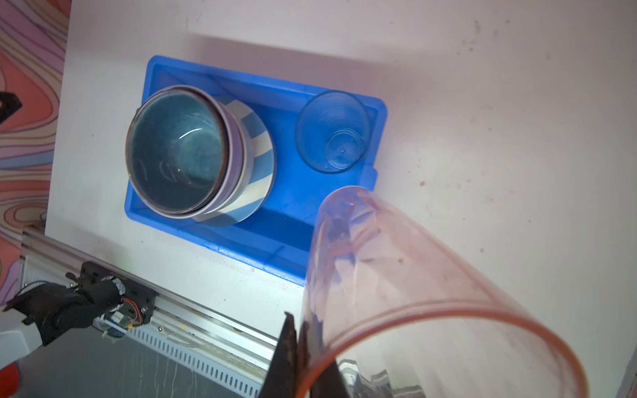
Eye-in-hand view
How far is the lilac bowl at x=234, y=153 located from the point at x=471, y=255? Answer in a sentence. Taking depth into account, the lilac bowl at x=234, y=153 and the point at x=471, y=255 are 0.371 metres apart.
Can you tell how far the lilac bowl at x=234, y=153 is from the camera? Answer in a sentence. Seen from the camera, the lilac bowl at x=234, y=153 lies at a depth of 0.269 metres.
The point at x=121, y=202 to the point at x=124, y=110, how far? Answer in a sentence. The point at x=121, y=202 and the point at x=124, y=110 are 0.184 metres apart.
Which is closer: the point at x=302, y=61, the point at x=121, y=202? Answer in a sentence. In this photo, of the point at x=302, y=61 and the point at x=121, y=202, the one closer to the camera is the point at x=302, y=61.
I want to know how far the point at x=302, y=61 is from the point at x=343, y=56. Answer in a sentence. A string stretched from the point at x=302, y=61 to the point at x=343, y=56 would measure 0.069 metres.
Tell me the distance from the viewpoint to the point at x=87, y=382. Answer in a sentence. The distance from the camera to the point at x=87, y=382 comes out to 0.506 metres.
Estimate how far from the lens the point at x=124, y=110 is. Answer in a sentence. The z-distance from the camera to the point at x=124, y=110 is 0.454 metres.
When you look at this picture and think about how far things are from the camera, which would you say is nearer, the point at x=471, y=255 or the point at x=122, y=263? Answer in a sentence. Measured from the camera, the closer of the point at x=471, y=255 and the point at x=122, y=263 is the point at x=471, y=255.
